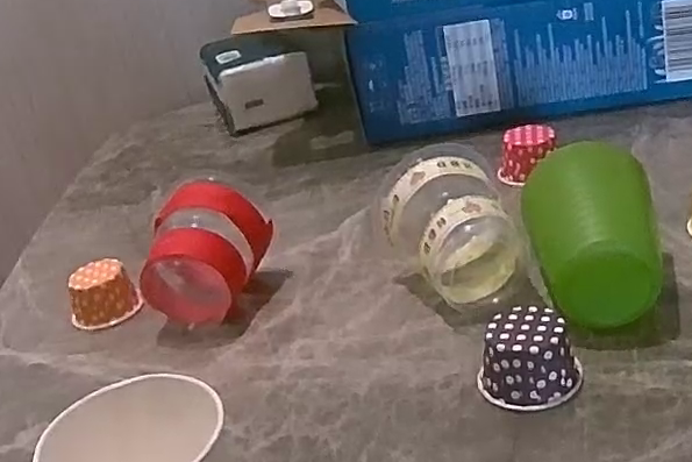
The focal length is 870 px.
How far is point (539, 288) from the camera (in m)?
0.475
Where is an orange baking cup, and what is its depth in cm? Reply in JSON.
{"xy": [105, 297], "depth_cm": 53.0}
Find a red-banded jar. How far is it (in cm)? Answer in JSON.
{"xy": [208, 249], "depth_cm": 48.6}
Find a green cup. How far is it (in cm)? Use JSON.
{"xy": [589, 213], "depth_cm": 41.7}
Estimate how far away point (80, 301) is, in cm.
53.0
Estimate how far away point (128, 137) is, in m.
0.882
